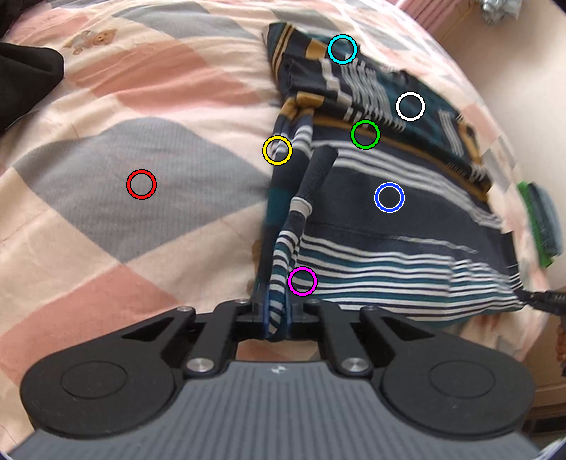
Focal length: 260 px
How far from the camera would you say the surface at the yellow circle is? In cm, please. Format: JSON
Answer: {"value_cm": 22.1}
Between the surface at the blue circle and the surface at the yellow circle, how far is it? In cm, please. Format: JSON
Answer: {"value_cm": 12.1}
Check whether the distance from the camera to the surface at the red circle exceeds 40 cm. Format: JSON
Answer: {"value": false}
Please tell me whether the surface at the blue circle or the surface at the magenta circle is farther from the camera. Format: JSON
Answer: {"value": "surface at the blue circle"}
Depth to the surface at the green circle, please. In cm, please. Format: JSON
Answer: {"value_cm": 28.7}
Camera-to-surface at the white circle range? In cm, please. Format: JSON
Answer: {"value_cm": 36.0}
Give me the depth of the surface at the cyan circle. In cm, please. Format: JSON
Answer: {"value_cm": 37.0}
